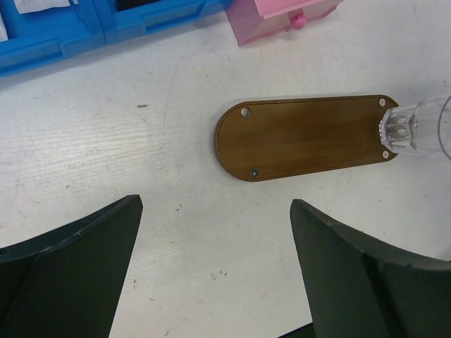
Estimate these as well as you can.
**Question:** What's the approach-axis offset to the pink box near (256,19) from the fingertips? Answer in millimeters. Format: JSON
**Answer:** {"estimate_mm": 246}

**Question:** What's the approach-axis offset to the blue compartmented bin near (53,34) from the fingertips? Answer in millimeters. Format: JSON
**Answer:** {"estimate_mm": 171}

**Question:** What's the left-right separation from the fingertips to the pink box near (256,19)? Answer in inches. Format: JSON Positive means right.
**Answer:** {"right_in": 1.5}

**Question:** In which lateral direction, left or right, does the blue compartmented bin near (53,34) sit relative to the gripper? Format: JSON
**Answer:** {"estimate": "left"}

